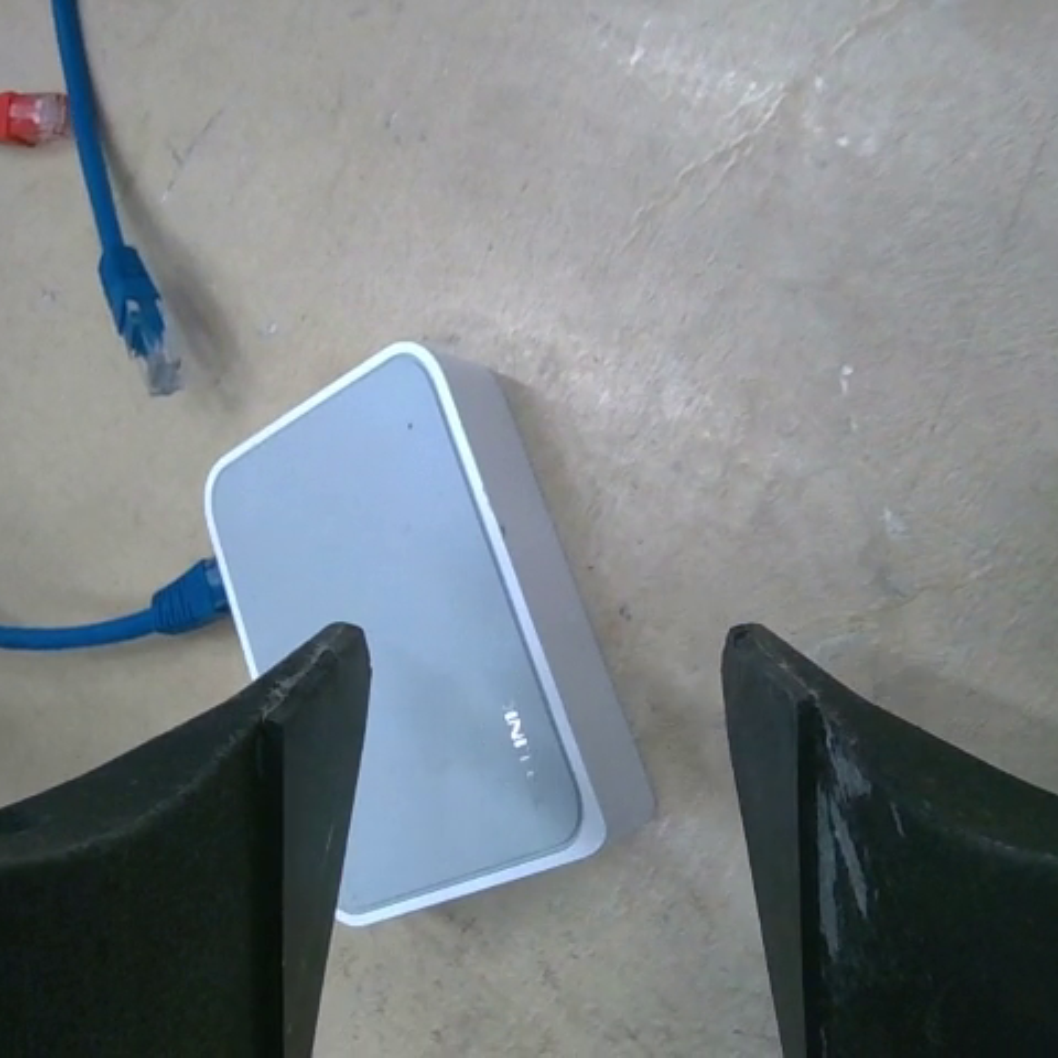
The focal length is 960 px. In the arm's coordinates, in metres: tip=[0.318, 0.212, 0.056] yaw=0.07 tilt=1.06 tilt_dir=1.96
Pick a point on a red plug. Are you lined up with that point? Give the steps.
Red plug: at (20, 120)
Spot straight below the gripper: (651, 708)
Gap right in the image ≈ -0.179 m
Gap up in the image ≈ 0.166 m
Image right, in the arm's axes = (cos(yaw), sin(yaw)) = (cos(0.07), sin(0.07)) = (0.998, 0.070)
Image up, in the arm's axes = (-sin(yaw), cos(yaw)) = (-0.070, 0.998)
Move = gap right × image right + gap up × image up = -0.179 × (0.998, 0.070) + 0.166 × (-0.070, 0.998) = (-0.190, 0.153) m
Target = tip + move = (0.318, 0.212) + (-0.190, 0.153) = (0.128, 0.365) m
Length of the move = √((-0.190)² + 0.153²) = 0.244 m
Lined up (within 0.02 m)? 0.244 ≥ 0.02, so no
